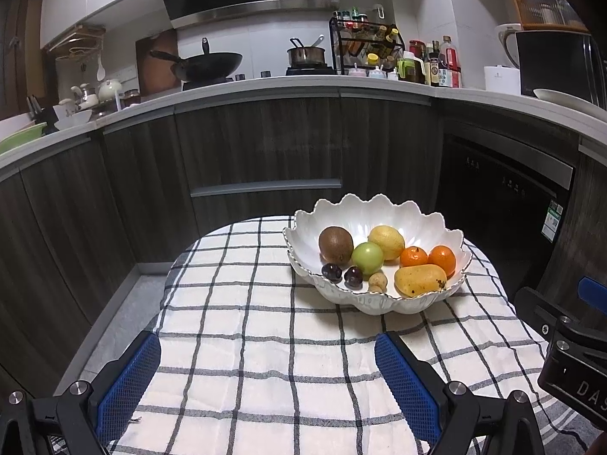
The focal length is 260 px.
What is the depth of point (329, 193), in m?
0.95
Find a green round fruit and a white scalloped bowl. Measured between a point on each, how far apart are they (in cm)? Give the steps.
Green round fruit: at (366, 256), depth ≈ 35.0 cm
White scalloped bowl: at (425, 231), depth ≈ 39.9 cm
Offset in the image plane ≈ 14.5 cm
Depth offset = 39.9 - 35.0 = 4.9 cm
Total distance = sqrt(offset in the image plane^2 + depth offset^2) = sqrt(14.5^2 + 4.9^2) = 15.3 cm
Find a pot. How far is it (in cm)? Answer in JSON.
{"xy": [300, 56], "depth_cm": 84.8}
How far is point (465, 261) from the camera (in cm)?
28.9
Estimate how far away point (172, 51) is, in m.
1.06
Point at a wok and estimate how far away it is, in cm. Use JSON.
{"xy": [210, 65], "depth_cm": 84.7}
